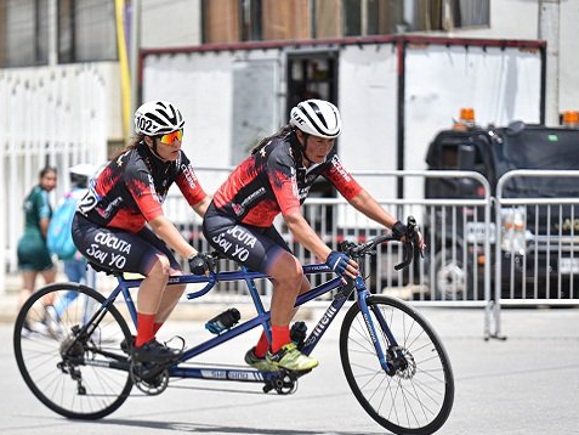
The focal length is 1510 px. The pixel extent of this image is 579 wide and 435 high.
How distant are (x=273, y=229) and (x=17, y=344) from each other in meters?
1.94

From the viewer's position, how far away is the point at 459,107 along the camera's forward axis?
19.7 m

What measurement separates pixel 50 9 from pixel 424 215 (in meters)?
20.2

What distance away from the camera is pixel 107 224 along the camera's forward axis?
8.93 meters

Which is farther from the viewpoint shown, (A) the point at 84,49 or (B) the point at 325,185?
(A) the point at 84,49

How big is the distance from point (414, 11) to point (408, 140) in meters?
6.36

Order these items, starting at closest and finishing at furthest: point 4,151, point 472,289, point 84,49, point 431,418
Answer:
point 431,418 < point 472,289 < point 4,151 < point 84,49

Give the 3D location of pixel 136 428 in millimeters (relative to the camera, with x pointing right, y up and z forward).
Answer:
(-909, -1252, 8935)

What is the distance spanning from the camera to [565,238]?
13356 millimetres

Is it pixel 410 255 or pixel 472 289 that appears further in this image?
pixel 472 289

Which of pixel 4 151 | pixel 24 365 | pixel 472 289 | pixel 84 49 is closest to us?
pixel 24 365

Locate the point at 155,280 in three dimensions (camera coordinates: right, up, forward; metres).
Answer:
(-0.77, -0.36, 8.68)

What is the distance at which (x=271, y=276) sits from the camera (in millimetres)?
8387

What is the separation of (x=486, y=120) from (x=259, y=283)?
11.2 metres

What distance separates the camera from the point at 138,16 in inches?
1012

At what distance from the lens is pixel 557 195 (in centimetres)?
1685

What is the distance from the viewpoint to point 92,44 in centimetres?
3231

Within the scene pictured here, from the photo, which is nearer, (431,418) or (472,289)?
(431,418)

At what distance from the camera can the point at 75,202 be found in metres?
13.8

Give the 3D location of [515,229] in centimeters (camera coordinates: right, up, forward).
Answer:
(201, -10, 1351)

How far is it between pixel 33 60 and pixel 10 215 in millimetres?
14053

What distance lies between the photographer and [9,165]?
20.7m

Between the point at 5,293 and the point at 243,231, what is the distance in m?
10.9
